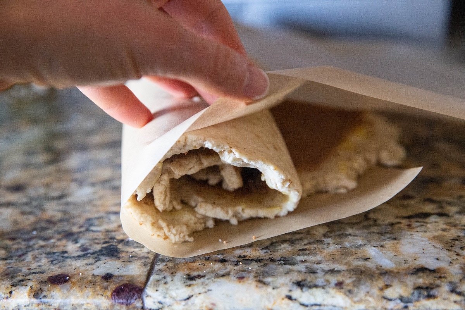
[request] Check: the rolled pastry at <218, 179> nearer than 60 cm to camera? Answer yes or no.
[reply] Yes.
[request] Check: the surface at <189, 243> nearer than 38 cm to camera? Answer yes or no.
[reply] Yes.
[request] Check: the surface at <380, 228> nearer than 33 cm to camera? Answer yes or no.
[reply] Yes.
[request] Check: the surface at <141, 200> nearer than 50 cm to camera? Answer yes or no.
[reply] Yes.
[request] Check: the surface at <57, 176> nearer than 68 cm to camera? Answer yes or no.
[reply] Yes.
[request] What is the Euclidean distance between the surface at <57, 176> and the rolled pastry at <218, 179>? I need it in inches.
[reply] Straight line: 4.6 in.
